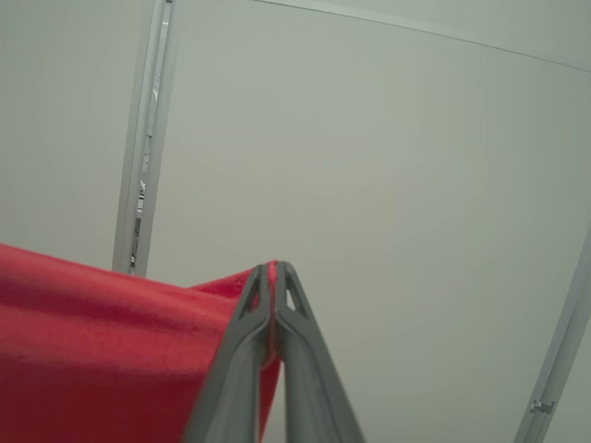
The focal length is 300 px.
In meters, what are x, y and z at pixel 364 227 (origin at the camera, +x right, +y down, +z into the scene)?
(0.147, 0.014, 0.671)

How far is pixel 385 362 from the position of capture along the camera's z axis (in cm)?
67.8

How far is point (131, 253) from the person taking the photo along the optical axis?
0.658m

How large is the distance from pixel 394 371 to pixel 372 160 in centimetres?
47.1

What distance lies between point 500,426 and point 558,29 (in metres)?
0.856

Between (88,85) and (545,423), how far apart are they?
1278 mm

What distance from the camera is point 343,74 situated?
650mm

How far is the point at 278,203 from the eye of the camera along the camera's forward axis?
66.5cm

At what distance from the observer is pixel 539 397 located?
0.685 metres

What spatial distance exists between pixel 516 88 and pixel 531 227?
0.931 feet

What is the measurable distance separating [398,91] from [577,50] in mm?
364

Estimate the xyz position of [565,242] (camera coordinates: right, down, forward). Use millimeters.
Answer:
(570, 45, 670)

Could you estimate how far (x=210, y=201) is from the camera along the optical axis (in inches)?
26.09

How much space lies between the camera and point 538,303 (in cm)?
67.7

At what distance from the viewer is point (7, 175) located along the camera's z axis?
633 mm

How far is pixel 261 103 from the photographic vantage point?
0.653 metres

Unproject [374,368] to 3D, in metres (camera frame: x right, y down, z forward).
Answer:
(0.179, 0.334, 0.678)

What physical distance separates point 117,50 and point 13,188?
38.9 centimetres
